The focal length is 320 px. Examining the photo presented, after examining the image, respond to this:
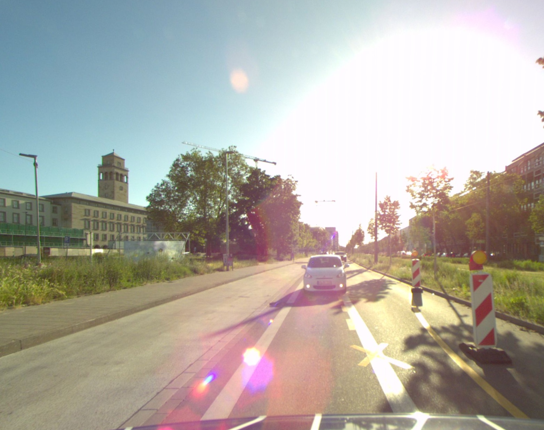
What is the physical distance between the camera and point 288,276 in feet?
71.4

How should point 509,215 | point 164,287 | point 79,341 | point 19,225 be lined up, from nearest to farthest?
1. point 79,341
2. point 164,287
3. point 509,215
4. point 19,225

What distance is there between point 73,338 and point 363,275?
17.0 meters

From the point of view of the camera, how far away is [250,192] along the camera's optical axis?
55.9 m

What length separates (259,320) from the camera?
793 centimetres

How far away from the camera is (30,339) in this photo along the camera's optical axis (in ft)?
19.7

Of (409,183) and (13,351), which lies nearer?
(13,351)

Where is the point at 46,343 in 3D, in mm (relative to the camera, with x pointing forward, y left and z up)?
(5782, 3765, -2221)

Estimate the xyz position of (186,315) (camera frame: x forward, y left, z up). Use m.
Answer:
(8.68, 2.22, -2.72)

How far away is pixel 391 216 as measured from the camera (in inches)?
944

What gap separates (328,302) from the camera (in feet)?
33.2

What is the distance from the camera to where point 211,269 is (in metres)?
20.8

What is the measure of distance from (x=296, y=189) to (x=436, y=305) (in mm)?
44615

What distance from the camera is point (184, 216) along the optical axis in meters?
62.6

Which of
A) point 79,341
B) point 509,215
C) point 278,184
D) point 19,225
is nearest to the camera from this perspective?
point 79,341

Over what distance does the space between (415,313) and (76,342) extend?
752 cm

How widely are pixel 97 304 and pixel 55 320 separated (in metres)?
2.05

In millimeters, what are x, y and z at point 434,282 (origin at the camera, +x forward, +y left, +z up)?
(13228, -7446, -3020)

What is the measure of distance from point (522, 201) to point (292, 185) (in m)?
40.5

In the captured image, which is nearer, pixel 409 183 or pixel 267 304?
pixel 267 304

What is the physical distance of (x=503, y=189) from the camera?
168 ft

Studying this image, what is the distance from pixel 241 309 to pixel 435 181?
1059 centimetres

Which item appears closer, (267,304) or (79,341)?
(79,341)
